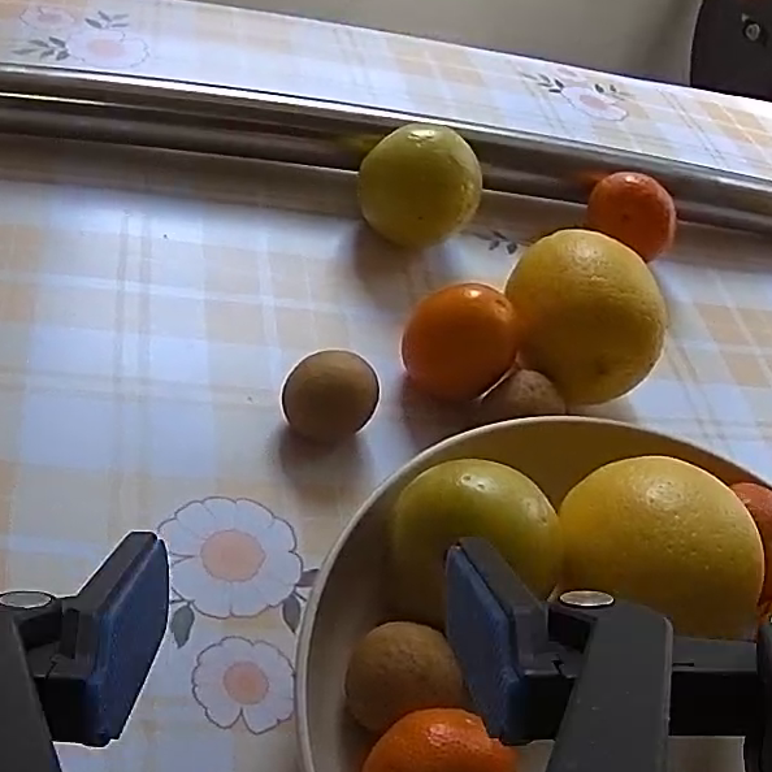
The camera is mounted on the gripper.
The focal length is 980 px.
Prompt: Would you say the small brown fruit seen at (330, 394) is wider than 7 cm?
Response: No.

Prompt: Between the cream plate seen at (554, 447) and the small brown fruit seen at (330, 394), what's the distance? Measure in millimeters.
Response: 69 mm.

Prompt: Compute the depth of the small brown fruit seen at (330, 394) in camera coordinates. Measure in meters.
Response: 0.286 m.

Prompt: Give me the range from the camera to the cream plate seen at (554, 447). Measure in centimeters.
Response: 28.5 cm.

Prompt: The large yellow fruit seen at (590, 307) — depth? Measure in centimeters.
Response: 30.5 cm.

